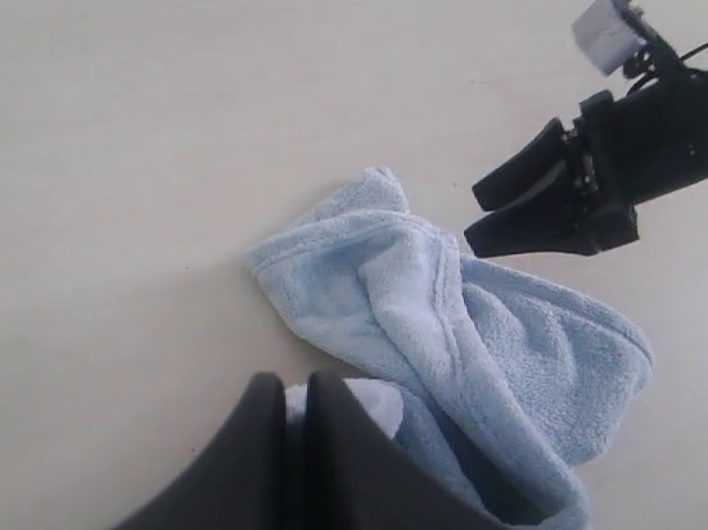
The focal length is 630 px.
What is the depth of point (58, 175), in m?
0.516
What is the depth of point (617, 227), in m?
0.375
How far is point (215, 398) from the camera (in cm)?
42.7
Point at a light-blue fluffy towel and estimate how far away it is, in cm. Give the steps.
Position in the image: (546, 362)
Opposite edges: (271, 238), (607, 447)
Size in pixels = sqrt((607 - 271)^2 + (447 - 238)^2) = 396 px
Physical size: about 26.9 cm
Depth = focal length * physical size / size in pixels = 630 * 26.9 / 396 = 42.8 cm
